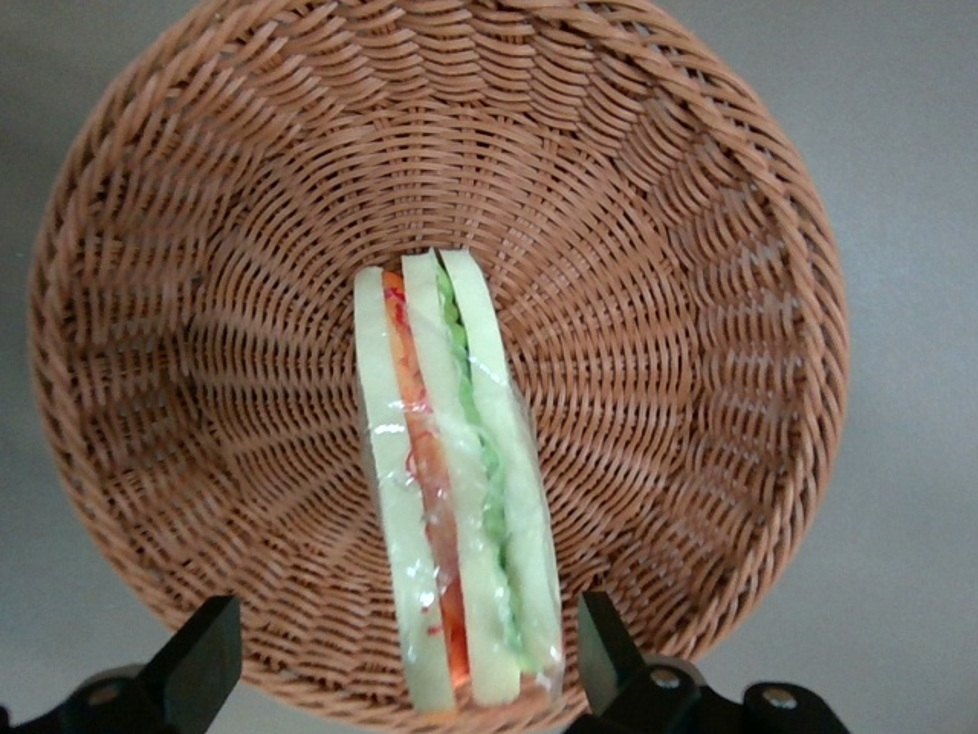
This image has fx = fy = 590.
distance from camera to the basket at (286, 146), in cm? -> 23.1 centimeters.
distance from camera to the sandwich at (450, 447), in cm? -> 18.2 centimeters.
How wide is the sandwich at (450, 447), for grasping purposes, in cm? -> 4.9 centimeters.
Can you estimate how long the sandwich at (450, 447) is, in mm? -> 148 millimeters.
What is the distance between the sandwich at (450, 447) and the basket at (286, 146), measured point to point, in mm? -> 140 millimeters.
